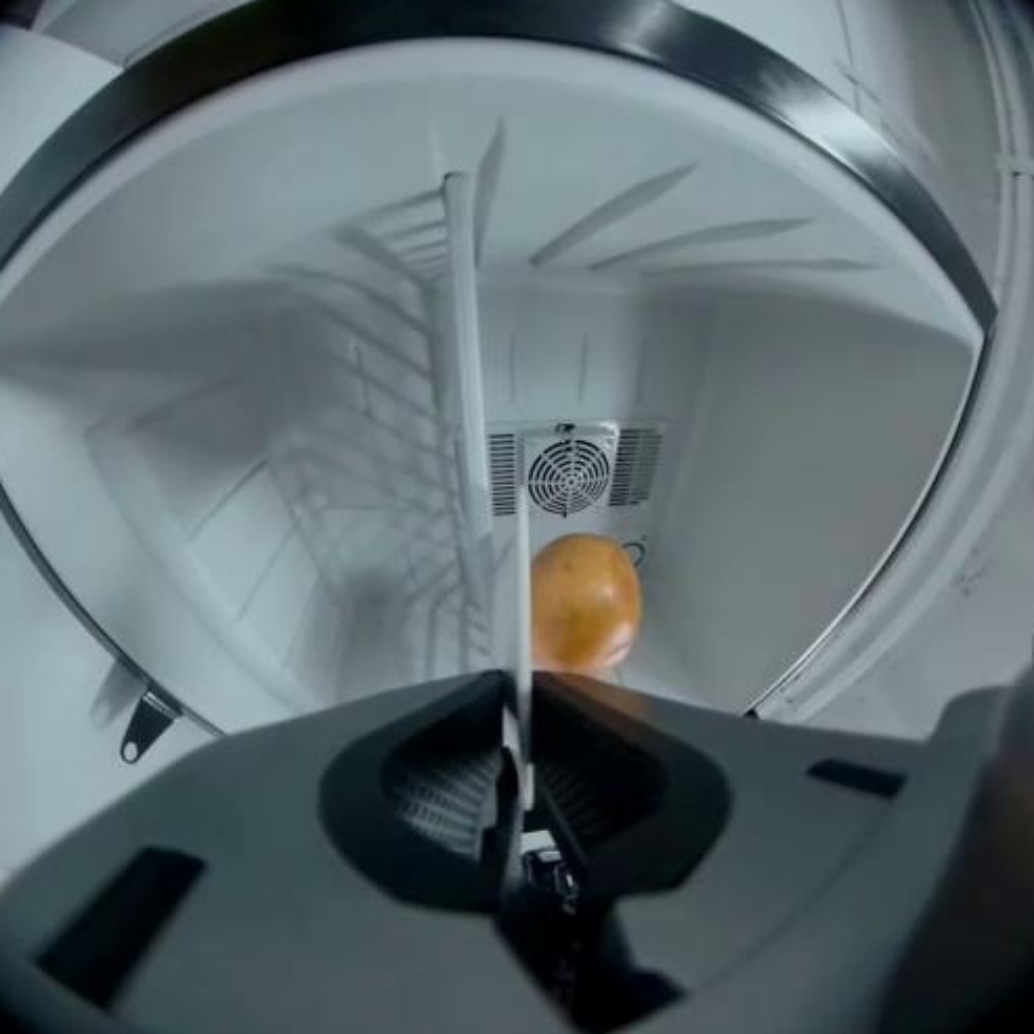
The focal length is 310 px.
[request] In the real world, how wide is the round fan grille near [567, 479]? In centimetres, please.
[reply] 8.2 centimetres.
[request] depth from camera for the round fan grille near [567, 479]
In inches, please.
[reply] 11.9 inches.
